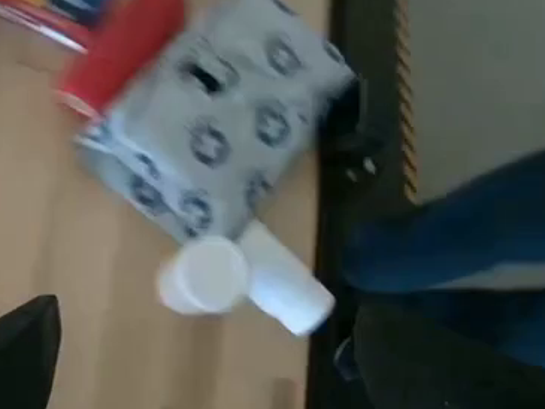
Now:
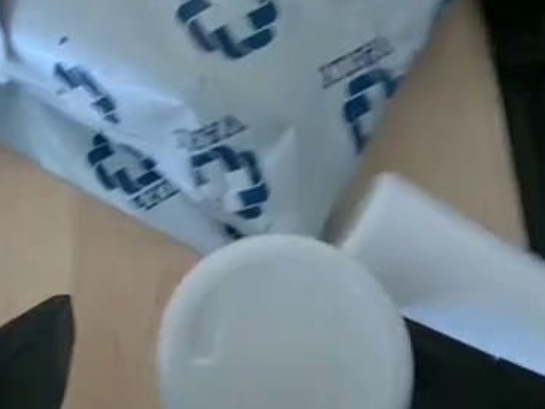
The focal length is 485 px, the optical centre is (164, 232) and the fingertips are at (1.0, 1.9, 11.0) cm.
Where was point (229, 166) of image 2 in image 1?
[197, 206]
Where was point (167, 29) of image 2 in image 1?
[186, 149]
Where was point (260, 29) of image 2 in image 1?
[220, 155]
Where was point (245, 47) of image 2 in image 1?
[213, 162]
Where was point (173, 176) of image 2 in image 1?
[171, 204]
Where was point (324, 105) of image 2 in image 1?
[238, 189]
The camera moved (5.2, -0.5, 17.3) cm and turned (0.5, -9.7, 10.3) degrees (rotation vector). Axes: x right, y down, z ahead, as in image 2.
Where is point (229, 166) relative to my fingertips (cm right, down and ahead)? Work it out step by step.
Match in image 1: (197, 206)
Lens distortion: small
Without the rotation = (197, 206) rotated by (-0.5, 9.7, -10.3) degrees = (276, 197)
Parallax in x = 276 - 229 = 47 px
Pixels from centre = 276 - 164 = 112 px
Depth = (focal length · move right - pixels from centre · move ahead) / parallax = (485 · 5.2 - 112 · 17.3) / 47 = (2522 - 1937.6) / 47 = 584.4 / 47 = 12.4 cm
Right of the camera = (x - centre x) · depth / focal length = (229 - 164) · 12.4 / 485 = 1.7 cm
Down from the camera = (y - centre y) · depth / focal length = (166 - 232) · 12.4 / 485 = -1.7 cm
Offset = (right, down, depth) - fingertips = (1.7, -1.7, 12.4) - (1.0, 1.9, 11.0) = (0.7, -3.6, 1.4) cm
Between the fingers? no
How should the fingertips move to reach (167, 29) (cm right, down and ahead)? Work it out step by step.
Match in image 1: (186, 149)
Lens distortion: small
Without the rotation = (186, 149) rotated by (-0.5, 9.7, -10.3) degrees = (254, 142)
Parallax in y = 142 - 29 = 113 px
Pixels from centre = 142 - 232 = -90 px
Depth = (focal length · move down - pixels from centre · move ahead) / parallax = (485 · (-0.5) - (-90) · 17.3) / 113 = (-242.5 - (-1557)) / 113 = 1314.5 / 113 = 11.6 cm
Right of the camera = (x - centre x) · depth / focal length = (167 - 164) · 11.6 / 485 = 0.1 cm
Down from the camera = (y - centre y) · depth / focal length = (29 - 232) · 11.6 / 485 = -4.9 cm
Offset = (right, down, depth) - fingertips = (0.1, -4.9, 11.6) - (1.0, 1.9, 11.0) = (-0.9, -6.8, 0.6) cm
Between the fingers? no
